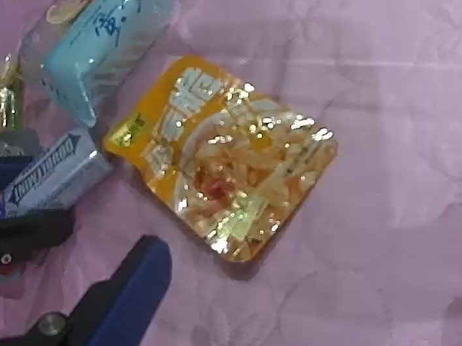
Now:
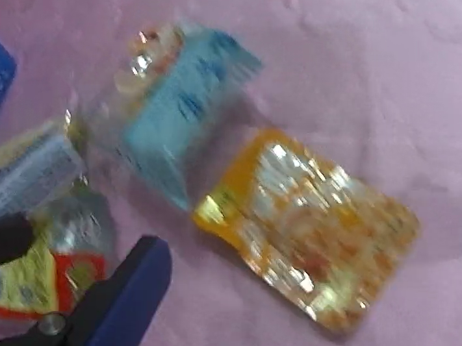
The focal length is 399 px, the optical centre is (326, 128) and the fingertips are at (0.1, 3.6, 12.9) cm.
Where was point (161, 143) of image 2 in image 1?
[74, 62]
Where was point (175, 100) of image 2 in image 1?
[93, 22]
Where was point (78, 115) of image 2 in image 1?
[17, 57]
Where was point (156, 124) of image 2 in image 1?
[73, 46]
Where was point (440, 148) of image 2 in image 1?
[366, 67]
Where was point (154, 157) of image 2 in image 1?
[69, 78]
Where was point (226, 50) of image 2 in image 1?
out of view
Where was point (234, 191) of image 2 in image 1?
[147, 116]
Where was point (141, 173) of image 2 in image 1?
[59, 100]
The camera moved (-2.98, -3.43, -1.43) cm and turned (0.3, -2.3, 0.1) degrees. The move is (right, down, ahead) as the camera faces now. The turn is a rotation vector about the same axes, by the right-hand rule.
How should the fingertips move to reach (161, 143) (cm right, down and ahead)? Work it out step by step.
In image 1: (74, 62)
Lens distortion: too large to triangulate
Depth by eye ≈ 16.6 cm
Right of the camera ≈ -7.3 cm
Down from the camera ≈ 0.7 cm
Offset = (right, down, depth) − fingertips = (-7.3, 0.7, 16.6) − (0.1, 3.6, 12.9) = (-7.4, -2.9, 3.7) cm
If I closed now, would that point be between the fingertips? no
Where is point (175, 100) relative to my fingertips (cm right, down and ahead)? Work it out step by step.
In image 1: (93, 22)
Lens distortion: too large to triangulate
Depth by eye ≈ 17.5 cm
Right of the camera ≈ -7.0 cm
Down from the camera ≈ -1.3 cm
Offset = (right, down, depth) − fingertips = (-7.0, -1.3, 17.5) − (0.1, 3.6, 12.9) = (-7.1, -4.9, 4.6) cm
If I closed now, would that point be between the fingertips? no
